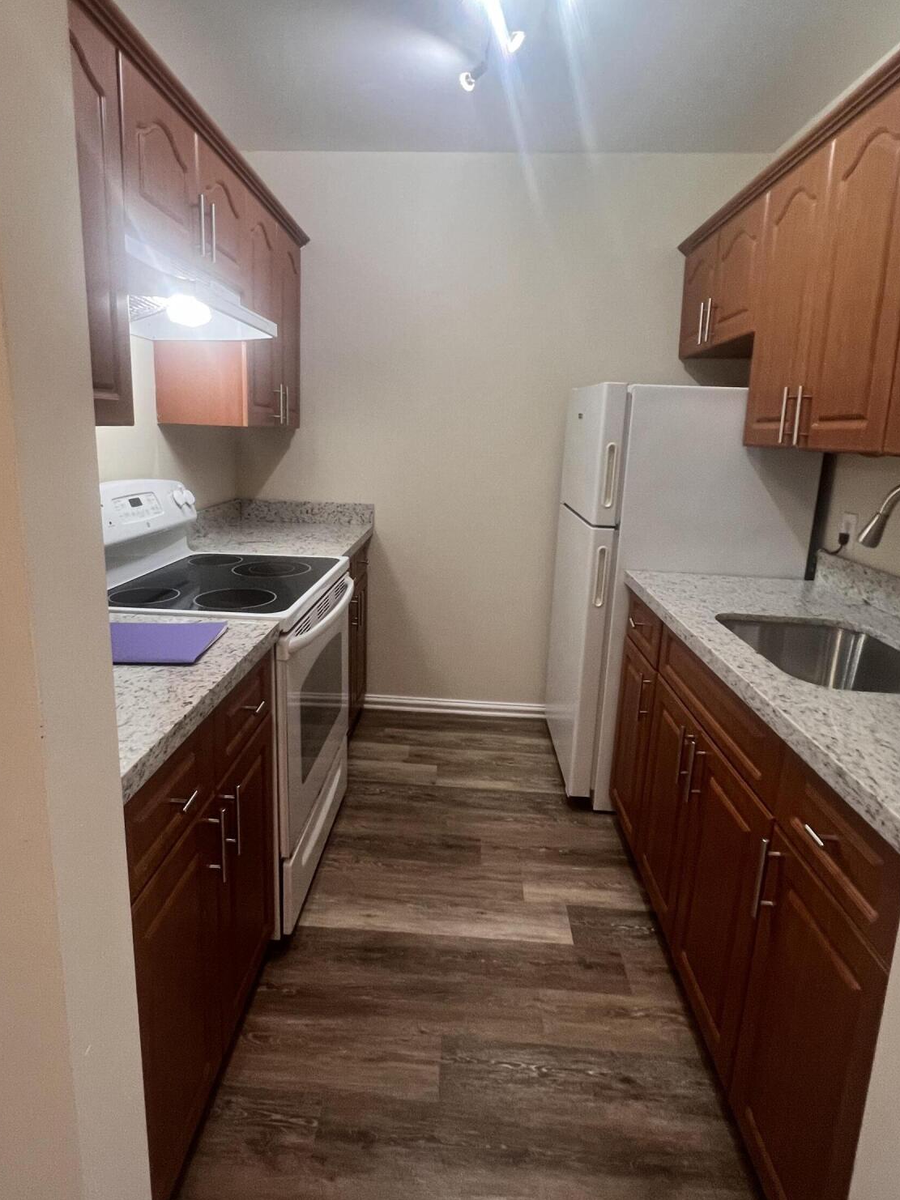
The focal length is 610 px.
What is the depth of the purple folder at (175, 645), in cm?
131.1
